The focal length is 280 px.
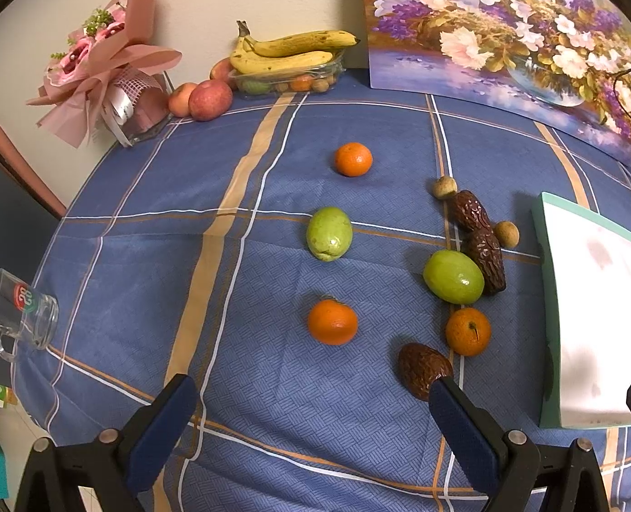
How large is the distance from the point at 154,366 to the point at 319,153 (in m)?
0.287

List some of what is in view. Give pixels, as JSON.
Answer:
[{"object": "glass mug", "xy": [21, 313]}, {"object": "pink bouquet", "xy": [101, 65]}]

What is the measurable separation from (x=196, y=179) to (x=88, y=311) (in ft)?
0.715

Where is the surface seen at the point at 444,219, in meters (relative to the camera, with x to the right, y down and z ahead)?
(0.124, -0.038, 0.249)

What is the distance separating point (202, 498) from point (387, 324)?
8.12 inches

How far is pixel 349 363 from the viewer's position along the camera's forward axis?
195mm

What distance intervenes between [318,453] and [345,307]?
0.108m

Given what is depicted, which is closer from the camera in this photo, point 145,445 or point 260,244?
point 145,445

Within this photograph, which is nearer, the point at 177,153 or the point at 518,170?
the point at 518,170

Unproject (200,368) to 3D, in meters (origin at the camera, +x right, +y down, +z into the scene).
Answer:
(-0.097, 0.092, 0.206)

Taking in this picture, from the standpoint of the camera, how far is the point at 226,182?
0.313 m

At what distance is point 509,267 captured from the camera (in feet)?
0.703

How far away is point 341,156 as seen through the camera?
0.275m

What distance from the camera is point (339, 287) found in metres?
0.227

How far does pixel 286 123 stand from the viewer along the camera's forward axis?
36.1 cm

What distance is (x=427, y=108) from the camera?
13.68 inches

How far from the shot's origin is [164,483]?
0.149m

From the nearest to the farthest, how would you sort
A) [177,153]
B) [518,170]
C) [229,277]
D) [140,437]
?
[140,437] → [229,277] → [518,170] → [177,153]
